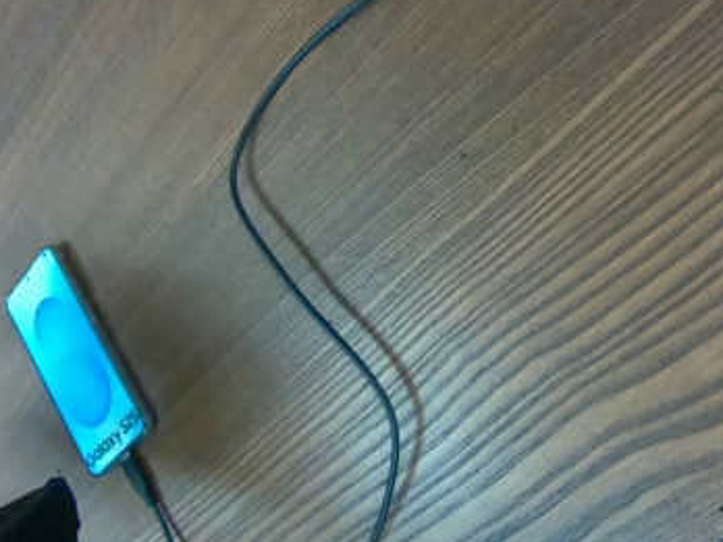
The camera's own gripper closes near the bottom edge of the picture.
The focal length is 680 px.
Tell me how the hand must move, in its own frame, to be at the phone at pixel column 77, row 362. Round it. left by 8 inches / down by 6 inches / forward by 12 inches
